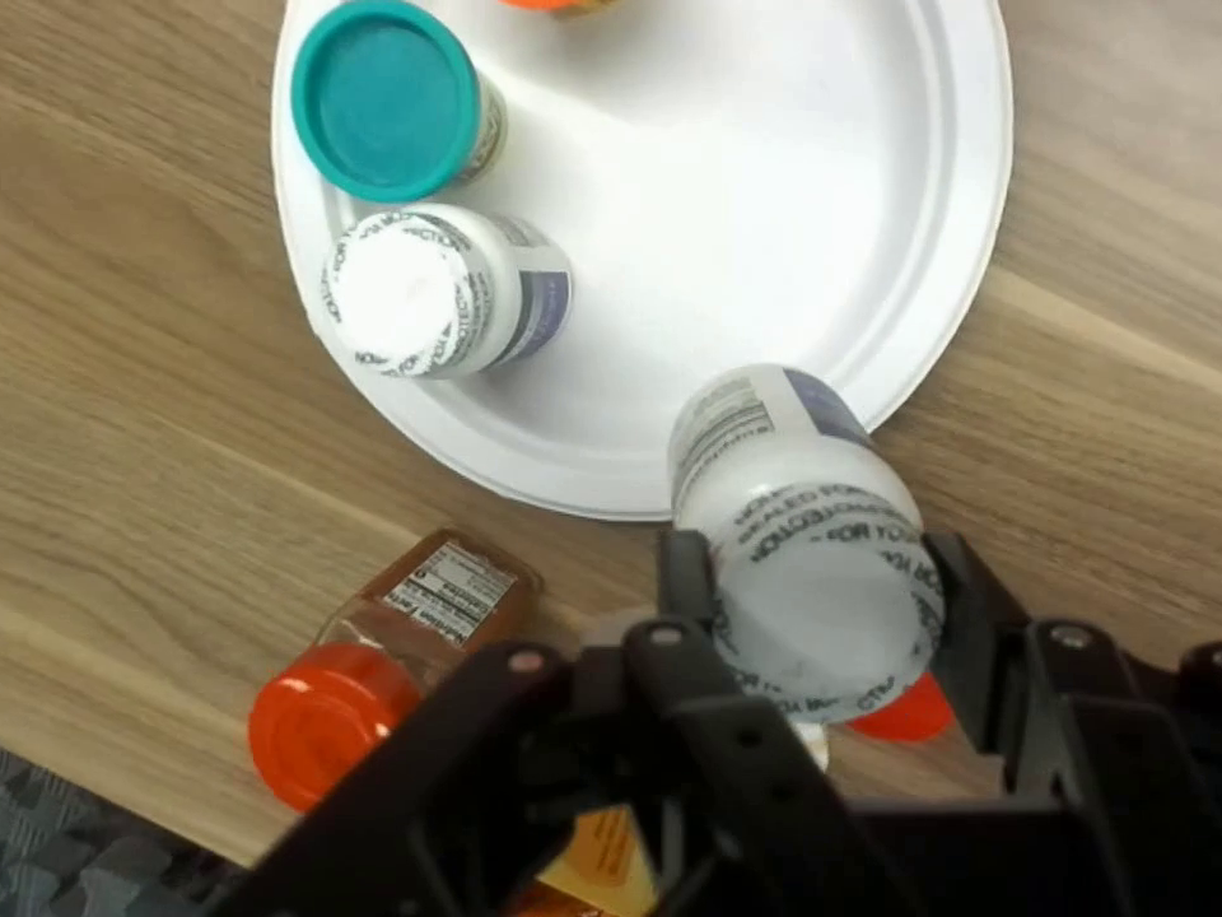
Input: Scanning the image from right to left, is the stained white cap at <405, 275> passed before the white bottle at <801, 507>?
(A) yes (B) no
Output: B
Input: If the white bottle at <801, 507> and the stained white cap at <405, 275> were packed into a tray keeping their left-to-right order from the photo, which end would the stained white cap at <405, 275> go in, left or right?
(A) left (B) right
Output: A
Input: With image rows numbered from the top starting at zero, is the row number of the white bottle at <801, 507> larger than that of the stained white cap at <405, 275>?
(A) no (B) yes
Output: B
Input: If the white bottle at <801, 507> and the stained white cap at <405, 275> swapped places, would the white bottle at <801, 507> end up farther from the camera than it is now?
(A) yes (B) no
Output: A
